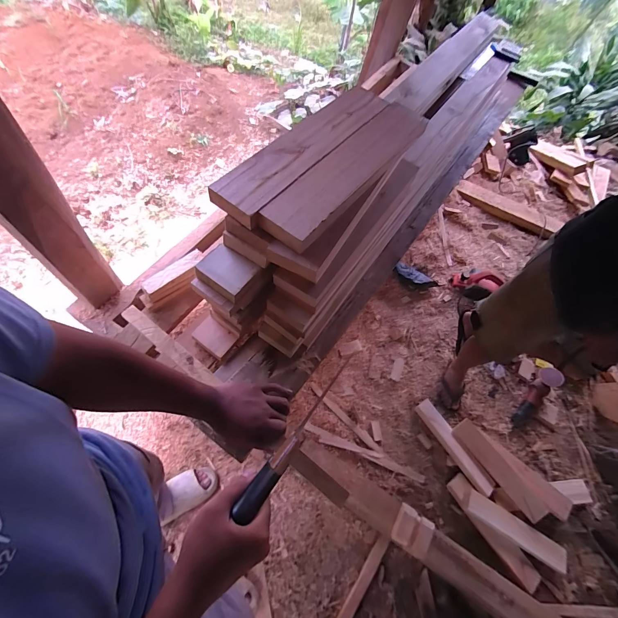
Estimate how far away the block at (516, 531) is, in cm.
116.8
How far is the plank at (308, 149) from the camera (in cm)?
52.4
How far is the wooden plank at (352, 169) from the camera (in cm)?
51.4
